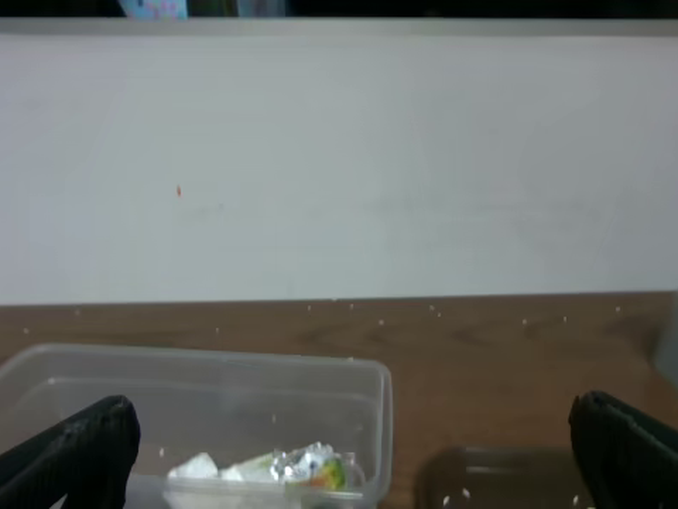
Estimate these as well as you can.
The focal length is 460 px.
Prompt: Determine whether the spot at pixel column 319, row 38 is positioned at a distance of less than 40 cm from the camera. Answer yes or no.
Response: no

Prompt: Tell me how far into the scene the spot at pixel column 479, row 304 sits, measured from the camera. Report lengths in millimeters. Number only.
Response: 660

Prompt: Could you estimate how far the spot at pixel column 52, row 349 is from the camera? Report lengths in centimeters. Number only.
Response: 40.6

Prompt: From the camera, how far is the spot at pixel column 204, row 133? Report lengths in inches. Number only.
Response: 23.3

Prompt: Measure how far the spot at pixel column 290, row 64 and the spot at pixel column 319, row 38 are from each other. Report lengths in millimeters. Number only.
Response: 47

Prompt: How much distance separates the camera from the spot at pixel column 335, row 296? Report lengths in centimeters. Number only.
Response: 68.2

